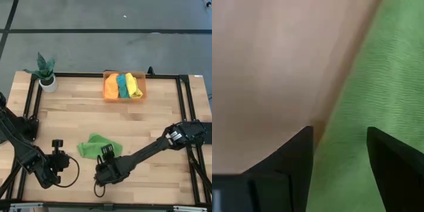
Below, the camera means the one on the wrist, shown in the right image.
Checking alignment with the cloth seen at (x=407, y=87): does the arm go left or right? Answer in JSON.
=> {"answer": "right"}
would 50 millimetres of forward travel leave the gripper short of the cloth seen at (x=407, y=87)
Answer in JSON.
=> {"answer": false}
